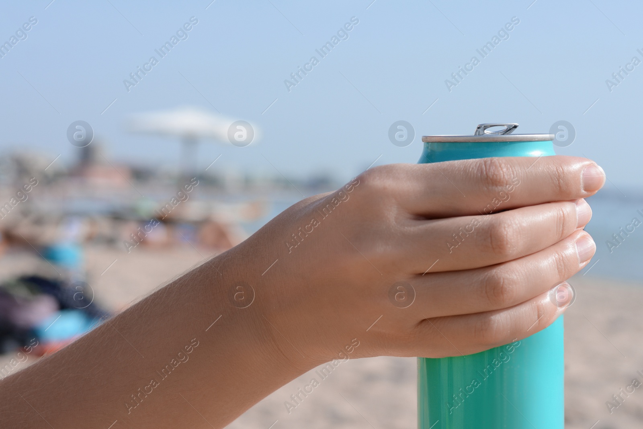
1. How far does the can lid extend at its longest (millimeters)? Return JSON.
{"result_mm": 52}
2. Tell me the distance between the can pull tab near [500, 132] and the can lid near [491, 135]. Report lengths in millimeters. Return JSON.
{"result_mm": 9}
